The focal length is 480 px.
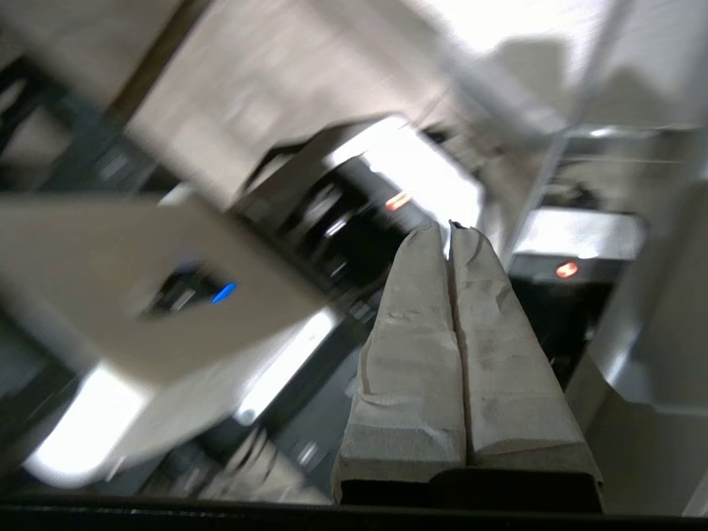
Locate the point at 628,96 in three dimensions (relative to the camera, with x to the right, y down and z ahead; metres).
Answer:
(0.209, -0.129, 0.341)

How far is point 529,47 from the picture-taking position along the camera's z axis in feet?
1.152

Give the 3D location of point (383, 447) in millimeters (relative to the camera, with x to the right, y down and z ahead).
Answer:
(5, 28, 74)

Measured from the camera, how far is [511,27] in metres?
0.352

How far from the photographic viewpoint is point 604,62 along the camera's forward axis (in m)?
0.341

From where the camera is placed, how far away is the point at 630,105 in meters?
0.341

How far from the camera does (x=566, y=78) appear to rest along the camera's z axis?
0.349 meters

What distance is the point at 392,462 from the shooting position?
0.072 meters

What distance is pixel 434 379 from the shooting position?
8.4 centimetres

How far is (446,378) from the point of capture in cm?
8.3

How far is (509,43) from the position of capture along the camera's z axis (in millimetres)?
355

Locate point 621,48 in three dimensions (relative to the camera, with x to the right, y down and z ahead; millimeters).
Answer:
(200, -163, 336)

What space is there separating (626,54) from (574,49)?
1.50 inches
